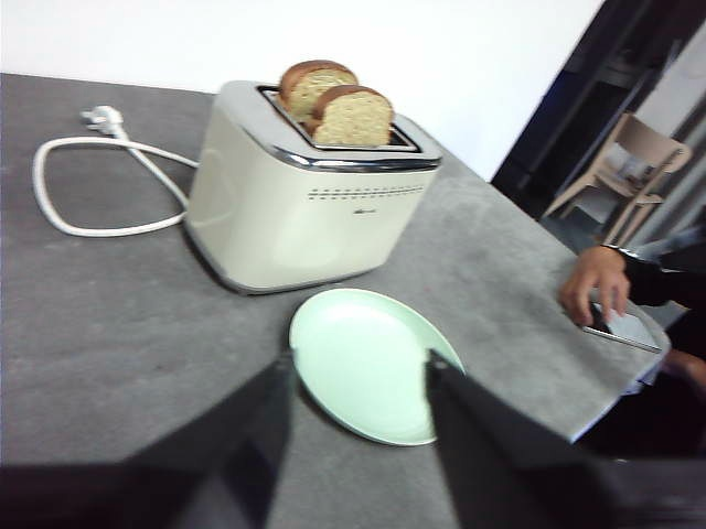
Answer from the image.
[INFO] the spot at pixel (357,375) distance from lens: 50.3 cm
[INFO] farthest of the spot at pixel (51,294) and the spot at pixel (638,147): The spot at pixel (638,147)
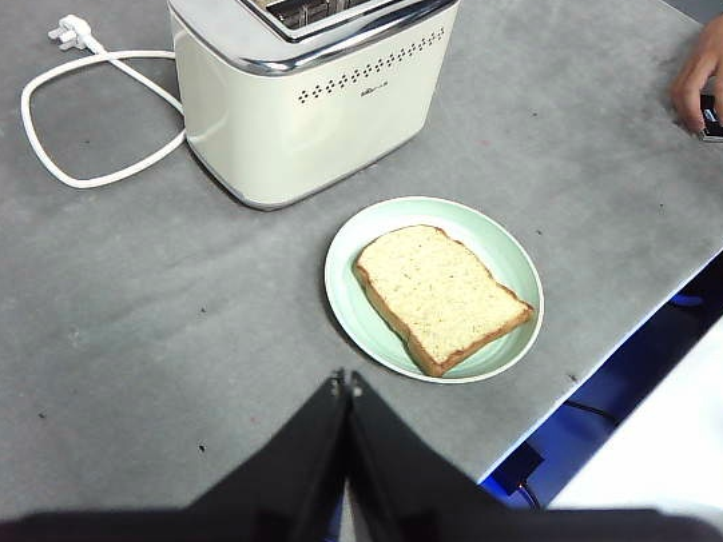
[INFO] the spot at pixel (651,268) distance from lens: 62.3 cm
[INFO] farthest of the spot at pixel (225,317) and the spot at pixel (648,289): The spot at pixel (648,289)
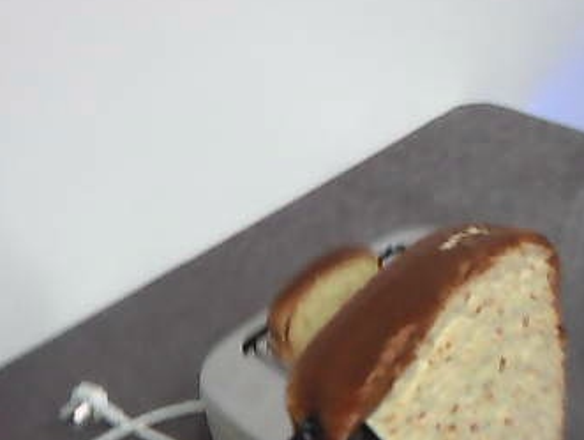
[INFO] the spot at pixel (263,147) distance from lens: 101.0 cm
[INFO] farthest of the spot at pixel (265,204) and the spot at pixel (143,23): The spot at pixel (265,204)
